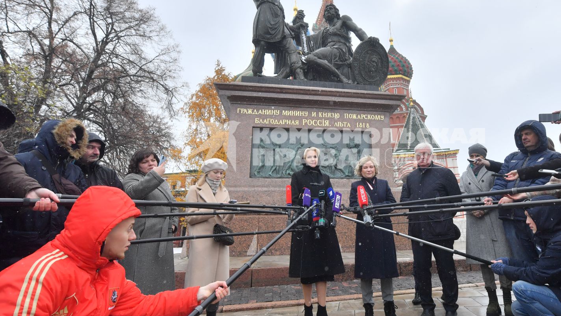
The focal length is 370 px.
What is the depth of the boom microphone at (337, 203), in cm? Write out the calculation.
Opposite edges: (338, 191), (336, 212)
Physical size parallel to the image plane ~ 22.4 cm
Size in the image = sqrt((338 - 336)**2 + (212 - 191)**2) = 21 px
Distance = focal length * physical size / size in the image = 370 * 22.4 / 21 = 394.7 cm
